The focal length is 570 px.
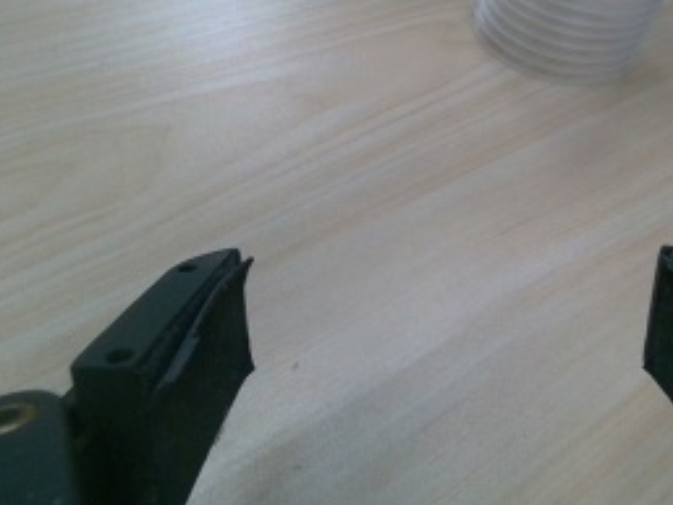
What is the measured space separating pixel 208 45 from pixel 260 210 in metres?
0.080

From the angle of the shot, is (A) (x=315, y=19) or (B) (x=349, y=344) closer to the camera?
(B) (x=349, y=344)

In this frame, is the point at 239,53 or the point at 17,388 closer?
the point at 17,388

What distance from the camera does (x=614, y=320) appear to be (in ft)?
0.509

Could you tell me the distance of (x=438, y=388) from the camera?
0.143m

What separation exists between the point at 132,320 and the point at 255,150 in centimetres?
11.6

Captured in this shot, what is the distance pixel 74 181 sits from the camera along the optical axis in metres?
0.175

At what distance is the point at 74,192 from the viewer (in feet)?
0.568

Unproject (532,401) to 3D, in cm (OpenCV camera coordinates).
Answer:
(5.0, 3.8, 14.1)

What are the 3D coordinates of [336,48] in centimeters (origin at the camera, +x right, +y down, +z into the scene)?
(0.0, -7.8, 21.7)

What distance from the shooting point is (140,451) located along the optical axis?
2.71 inches

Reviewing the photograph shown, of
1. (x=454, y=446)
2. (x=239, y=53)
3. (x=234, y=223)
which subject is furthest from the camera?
(x=239, y=53)

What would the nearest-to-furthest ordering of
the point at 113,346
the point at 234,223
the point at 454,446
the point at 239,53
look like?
the point at 113,346 < the point at 454,446 < the point at 234,223 < the point at 239,53

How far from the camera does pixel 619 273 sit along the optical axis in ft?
0.539

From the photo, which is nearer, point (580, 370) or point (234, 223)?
point (580, 370)

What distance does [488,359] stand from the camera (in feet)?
0.484

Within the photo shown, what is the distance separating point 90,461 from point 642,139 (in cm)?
20.2

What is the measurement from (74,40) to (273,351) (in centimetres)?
14.2

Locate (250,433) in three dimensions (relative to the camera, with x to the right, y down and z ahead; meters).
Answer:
(-0.020, 0.042, 0.136)

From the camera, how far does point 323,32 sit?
222 millimetres

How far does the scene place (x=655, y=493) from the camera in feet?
0.424

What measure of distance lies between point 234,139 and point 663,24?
200mm

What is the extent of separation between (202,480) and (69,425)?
0.070 meters
